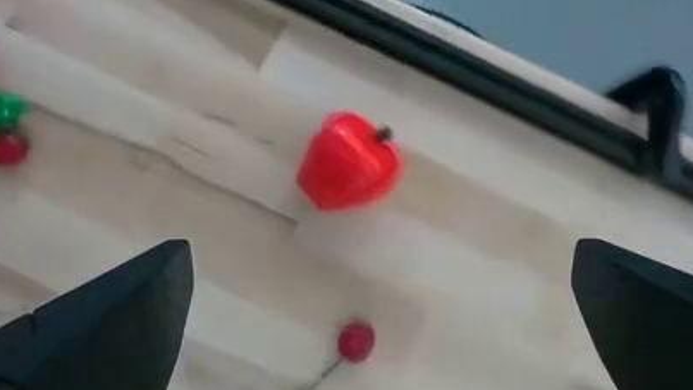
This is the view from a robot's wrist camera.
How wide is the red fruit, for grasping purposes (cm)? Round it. 5
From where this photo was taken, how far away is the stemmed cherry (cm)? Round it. 33
